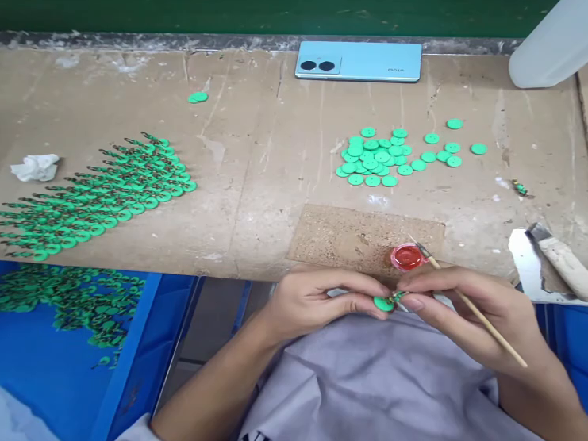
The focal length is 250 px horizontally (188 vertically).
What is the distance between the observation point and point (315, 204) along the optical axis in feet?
0.963

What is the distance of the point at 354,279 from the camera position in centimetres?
19.8

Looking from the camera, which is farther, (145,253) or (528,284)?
(145,253)

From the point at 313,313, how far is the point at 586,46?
42.0 centimetres

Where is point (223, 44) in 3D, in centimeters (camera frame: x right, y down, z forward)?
(-9.8, -32.9, 34.7)

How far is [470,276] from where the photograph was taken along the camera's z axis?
0.160 meters

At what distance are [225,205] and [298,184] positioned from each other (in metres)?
0.094

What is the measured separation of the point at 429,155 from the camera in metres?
0.275

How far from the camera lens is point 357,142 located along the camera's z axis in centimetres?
29.3

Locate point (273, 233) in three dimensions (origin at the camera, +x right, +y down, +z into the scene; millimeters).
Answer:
(-22, 19, 300)

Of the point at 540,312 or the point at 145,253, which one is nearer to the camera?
the point at 145,253

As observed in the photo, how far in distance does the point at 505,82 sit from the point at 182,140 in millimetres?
425

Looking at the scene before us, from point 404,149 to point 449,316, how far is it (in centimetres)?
23.3

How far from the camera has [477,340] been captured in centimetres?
16.2

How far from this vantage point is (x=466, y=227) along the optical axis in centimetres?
26.0

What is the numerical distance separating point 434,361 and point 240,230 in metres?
0.322

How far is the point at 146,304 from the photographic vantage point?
1.422ft

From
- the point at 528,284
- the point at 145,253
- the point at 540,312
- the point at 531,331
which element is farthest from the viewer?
the point at 540,312

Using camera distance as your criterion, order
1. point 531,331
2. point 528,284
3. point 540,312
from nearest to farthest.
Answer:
1. point 531,331
2. point 528,284
3. point 540,312

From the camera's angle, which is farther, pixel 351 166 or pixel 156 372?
pixel 156 372

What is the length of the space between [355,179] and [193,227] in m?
0.207

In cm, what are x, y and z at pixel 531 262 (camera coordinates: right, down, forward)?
(25.6, 6.1, 24.4)

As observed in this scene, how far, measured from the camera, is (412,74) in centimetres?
28.6
